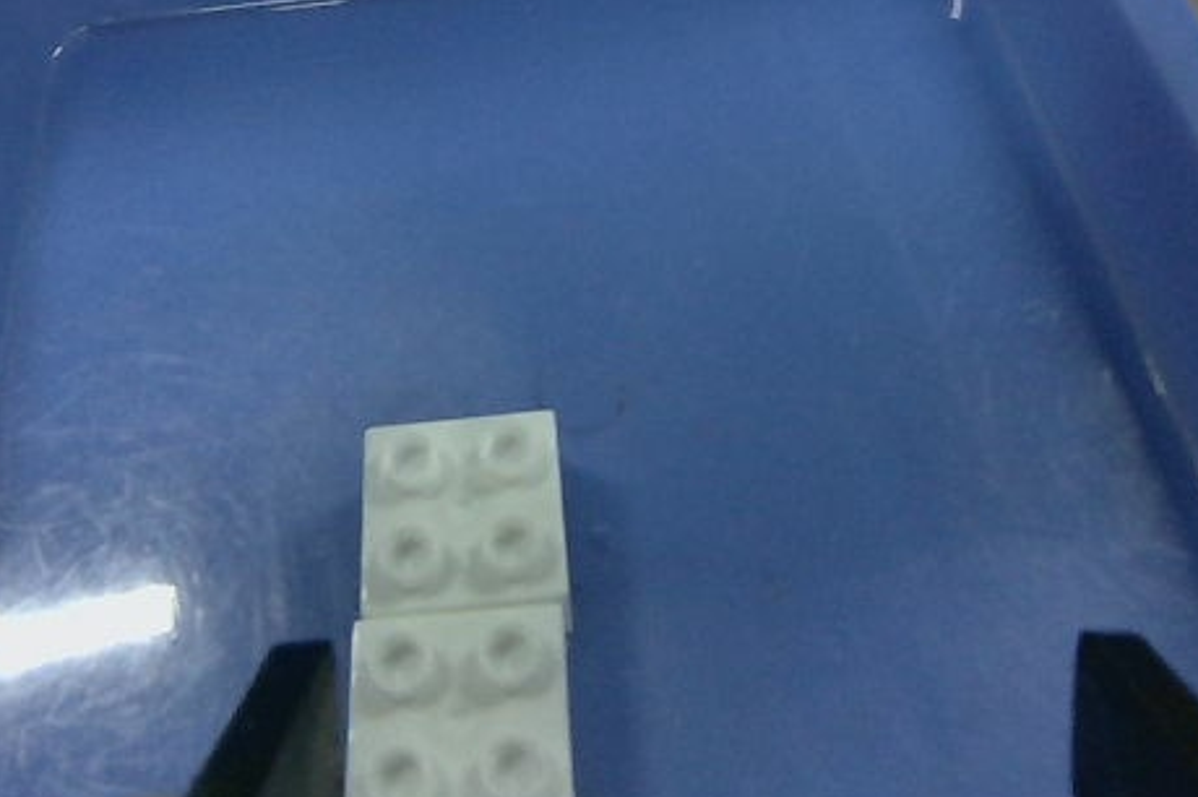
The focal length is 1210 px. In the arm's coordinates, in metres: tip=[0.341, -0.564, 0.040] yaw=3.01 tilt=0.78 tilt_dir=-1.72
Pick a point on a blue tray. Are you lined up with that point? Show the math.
Blue tray: pixel (798, 139)
Going straight down, the gripper lands at: (683, 754)
Offset right in the image ≈ 0.032 m
Offset up in the image ≈ 0.126 m
Image right, in the arm's axes = (cos(yaw), sin(yaw)) = (cos(3.01), sin(3.01)) = (-0.991, 0.131)
Image up, in the arm's axes = (-sin(yaw), cos(yaw)) = (-0.131, -0.991)
Move = offset right · image right + offset up · image up = 0.032 · (-0.991, 0.131) + 0.126 · (-0.131, -0.991) = (-0.048, -0.121) m
New position = tip + move = (0.341, -0.564) + (-0.048, -0.121) = (0.293, -0.685) m
Length of the move = √((-0.048)² + (-0.121)²) = 0.130 m
Lined up (within 0.02 m)? 0.130 ≥ 0.02, so no
